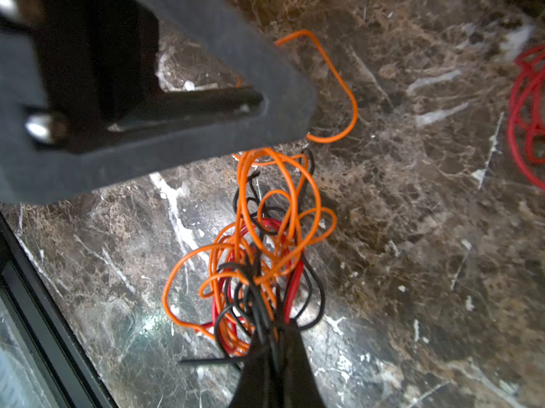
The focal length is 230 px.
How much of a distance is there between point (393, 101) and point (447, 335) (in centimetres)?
11.5

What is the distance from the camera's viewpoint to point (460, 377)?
111 millimetres

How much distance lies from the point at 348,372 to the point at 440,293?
0.07 m

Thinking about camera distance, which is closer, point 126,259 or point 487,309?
point 487,309

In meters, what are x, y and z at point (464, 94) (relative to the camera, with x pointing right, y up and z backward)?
(0.093, 0.050, -0.108)

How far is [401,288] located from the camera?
0.390 feet

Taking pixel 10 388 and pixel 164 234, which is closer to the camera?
pixel 164 234

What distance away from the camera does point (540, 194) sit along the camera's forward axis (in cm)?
9.9

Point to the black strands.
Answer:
(251, 303)

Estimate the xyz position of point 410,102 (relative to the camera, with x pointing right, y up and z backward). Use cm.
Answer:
(7.2, 4.9, -11.6)

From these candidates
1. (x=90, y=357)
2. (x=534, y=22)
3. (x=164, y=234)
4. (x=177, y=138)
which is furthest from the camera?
(x=90, y=357)

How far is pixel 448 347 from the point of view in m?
0.11

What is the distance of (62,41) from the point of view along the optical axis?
0.05 meters

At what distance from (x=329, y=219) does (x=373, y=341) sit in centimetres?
6.6

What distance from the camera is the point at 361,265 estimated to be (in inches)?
4.95

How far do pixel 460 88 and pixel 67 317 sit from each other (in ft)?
1.11

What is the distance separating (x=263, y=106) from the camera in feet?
0.21

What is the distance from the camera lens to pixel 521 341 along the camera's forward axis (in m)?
0.10
